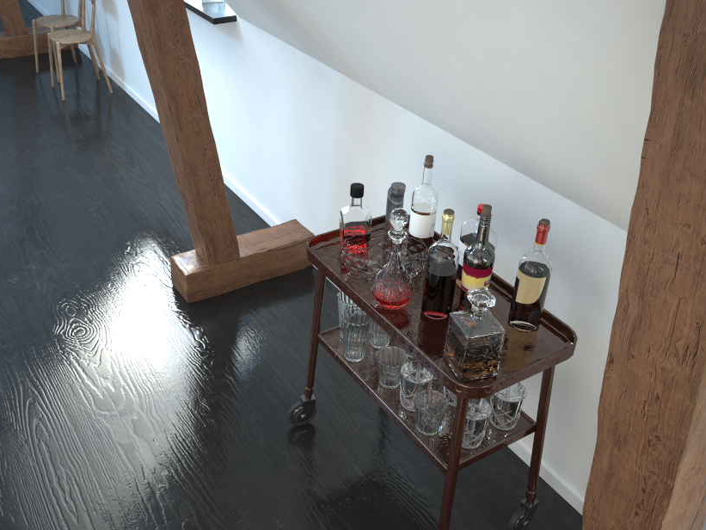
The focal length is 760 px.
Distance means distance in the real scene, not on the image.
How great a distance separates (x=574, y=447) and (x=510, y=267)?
577 millimetres

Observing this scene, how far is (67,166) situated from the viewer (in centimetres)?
420

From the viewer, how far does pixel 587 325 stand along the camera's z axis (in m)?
2.16

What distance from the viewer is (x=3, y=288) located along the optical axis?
10.5 feet

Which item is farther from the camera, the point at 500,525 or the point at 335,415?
the point at 335,415

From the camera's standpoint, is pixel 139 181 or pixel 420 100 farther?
pixel 139 181

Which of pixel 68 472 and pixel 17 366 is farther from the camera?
pixel 17 366

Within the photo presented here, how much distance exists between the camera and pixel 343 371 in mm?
2884

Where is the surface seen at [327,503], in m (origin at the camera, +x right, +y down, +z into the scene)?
(-0.08, 0.74, 2.37)

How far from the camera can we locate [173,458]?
8.15ft

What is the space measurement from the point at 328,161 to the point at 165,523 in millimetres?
1537

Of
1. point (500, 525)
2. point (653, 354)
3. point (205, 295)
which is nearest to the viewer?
point (653, 354)

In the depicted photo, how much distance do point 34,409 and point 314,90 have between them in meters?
1.60

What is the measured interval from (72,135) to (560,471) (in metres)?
3.47

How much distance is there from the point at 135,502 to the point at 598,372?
1.43m

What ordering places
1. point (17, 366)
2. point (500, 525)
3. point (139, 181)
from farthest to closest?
point (139, 181) > point (17, 366) > point (500, 525)

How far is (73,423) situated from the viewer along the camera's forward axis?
8.49 feet

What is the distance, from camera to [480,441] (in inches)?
80.4

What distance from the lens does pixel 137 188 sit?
4.01 m

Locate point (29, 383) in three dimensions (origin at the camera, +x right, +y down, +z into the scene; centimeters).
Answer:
(-118, 43, 274)

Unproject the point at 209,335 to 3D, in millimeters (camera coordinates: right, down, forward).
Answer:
(-572, 282, 3017)

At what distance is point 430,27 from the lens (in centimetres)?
173

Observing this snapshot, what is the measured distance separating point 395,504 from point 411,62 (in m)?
1.33
